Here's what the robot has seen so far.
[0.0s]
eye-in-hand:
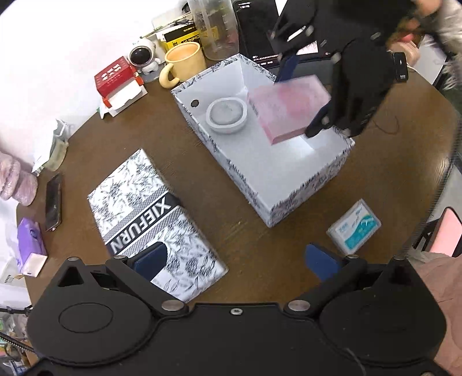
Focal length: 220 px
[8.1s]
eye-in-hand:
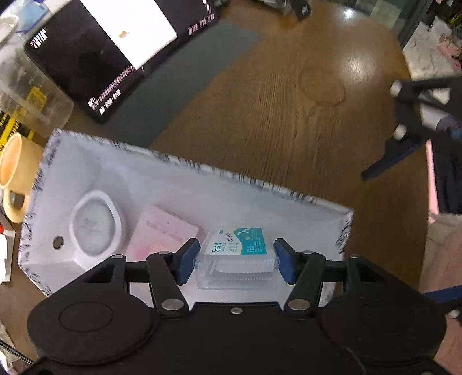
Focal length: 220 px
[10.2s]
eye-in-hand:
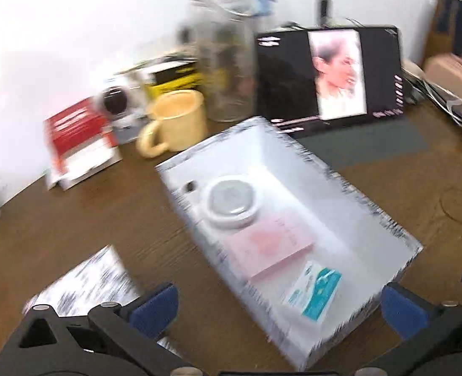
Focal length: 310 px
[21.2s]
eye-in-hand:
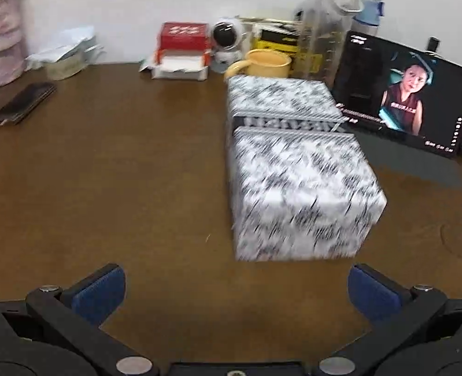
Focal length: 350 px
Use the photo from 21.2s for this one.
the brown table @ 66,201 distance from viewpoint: 0.445 m
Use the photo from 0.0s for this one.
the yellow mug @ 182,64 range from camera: 0.435 m
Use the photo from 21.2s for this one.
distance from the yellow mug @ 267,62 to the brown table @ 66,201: 0.500 m
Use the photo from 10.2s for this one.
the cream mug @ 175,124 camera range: 0.518 m
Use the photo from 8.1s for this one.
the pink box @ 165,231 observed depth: 0.213 m
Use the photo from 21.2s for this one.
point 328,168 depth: 0.380 m
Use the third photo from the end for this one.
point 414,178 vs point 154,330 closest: point 154,330
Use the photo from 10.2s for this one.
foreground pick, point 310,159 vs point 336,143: point 310,159
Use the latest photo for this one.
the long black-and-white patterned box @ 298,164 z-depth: 0.379 m
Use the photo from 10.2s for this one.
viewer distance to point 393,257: 0.299 m
